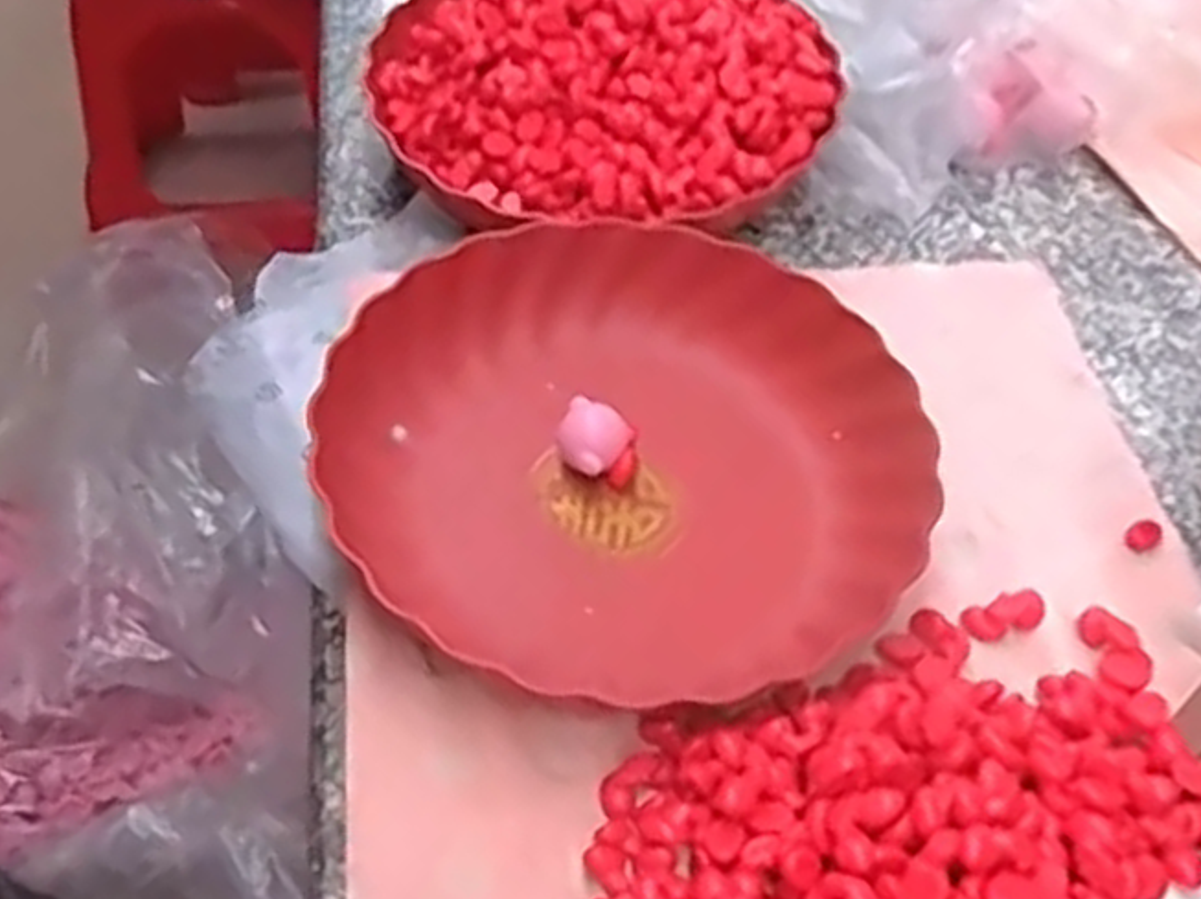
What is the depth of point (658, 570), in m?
0.498
